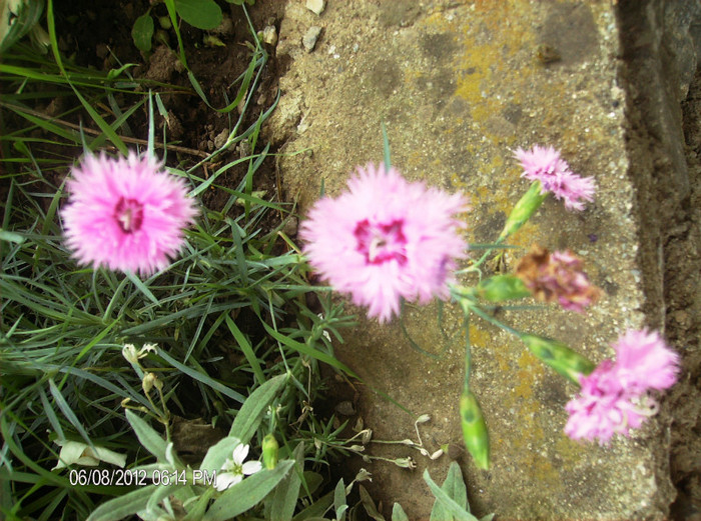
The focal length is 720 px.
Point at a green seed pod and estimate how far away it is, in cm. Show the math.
Position in the image: (475, 430)
Edges: (466, 390), (484, 469)
Size in the image = sqrt((484 - 466)**2 + (469 - 390)**2) = 81 px
True size ~ 2.0 cm
Distance = focal length * true size / size in the image = 720 * 2.0 / 81 = 17.8 cm
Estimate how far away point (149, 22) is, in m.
0.27
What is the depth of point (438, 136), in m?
0.23
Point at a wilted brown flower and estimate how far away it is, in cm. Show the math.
Position in the image: (557, 278)
Edges: (521, 259), (595, 300)
Size in the image = sqrt((595 - 521)**2 + (300 - 259)**2) = 85 px
True size ~ 1.9 cm
Distance = focal length * true size / size in the image = 720 * 1.9 / 85 = 16.1 cm
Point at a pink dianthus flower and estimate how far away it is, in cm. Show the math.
Position in the image: (387, 240)
Edges: (300, 236), (465, 244)
Size in the image = sqrt((465 - 300)**2 + (244 - 236)**2) = 165 px
True size ~ 3.6 cm
Distance = focal length * true size / size in the image = 720 * 3.6 / 165 = 15.7 cm
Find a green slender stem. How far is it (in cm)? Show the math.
Position in the image: (467, 353)
Edges: (466, 391), (467, 313)
Size in the image = sqrt((467 - 466)**2 + (391 - 313)**2) = 78 px
True size ~ 1.9 cm
Distance = focal length * true size / size in the image = 720 * 1.9 / 78 = 17.5 cm
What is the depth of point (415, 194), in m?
0.16
